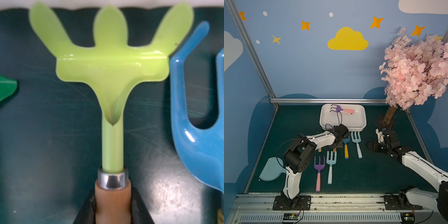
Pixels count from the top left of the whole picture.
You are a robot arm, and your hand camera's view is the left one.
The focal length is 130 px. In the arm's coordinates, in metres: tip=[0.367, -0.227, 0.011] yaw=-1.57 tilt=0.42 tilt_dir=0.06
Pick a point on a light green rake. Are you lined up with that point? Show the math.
Light green rake: at (112, 71)
Going straight down, the gripper lands at: (113, 184)
Error right in the picture ≈ 0.000 m
Error up in the picture ≈ 0.073 m
Picture right, in the arm's axes = (cos(yaw), sin(yaw)) = (cos(-1.57), sin(-1.57)) = (0.001, -1.000)
Picture up, in the arm's axes = (-sin(yaw), cos(yaw)) = (1.000, 0.001)
Move = error right × picture right + error up × picture up = 0.000 × (0.001, -1.000) + 0.073 × (1.000, 0.001) = (0.073, 0.000) m
Goal = tip + move = (0.367, -0.227) + (0.073, 0.000) = (0.440, -0.227) m
Distance to move = √(0.073² + 0.000²) = 0.073 m
Lined up (within 0.02 m)? 0.073 ≥ 0.02, so no
